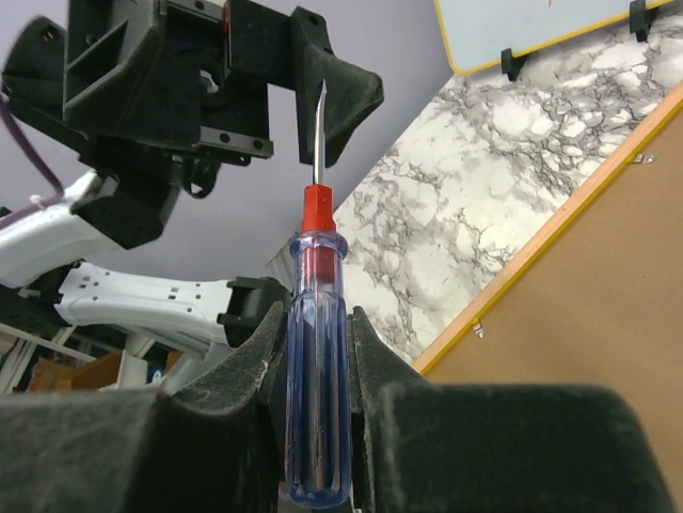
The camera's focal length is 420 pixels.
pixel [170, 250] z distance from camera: 748 millimetres
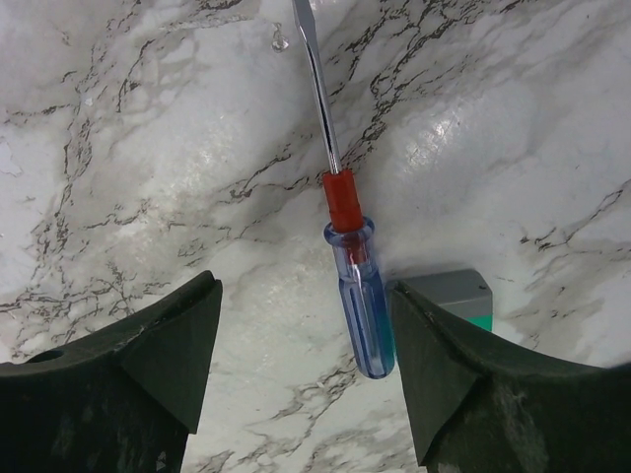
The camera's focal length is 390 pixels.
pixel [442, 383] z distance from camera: 88 millimetres
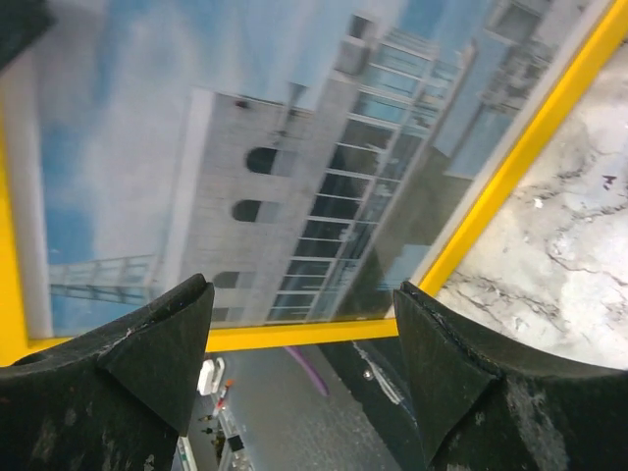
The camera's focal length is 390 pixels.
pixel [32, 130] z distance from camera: 172 millimetres
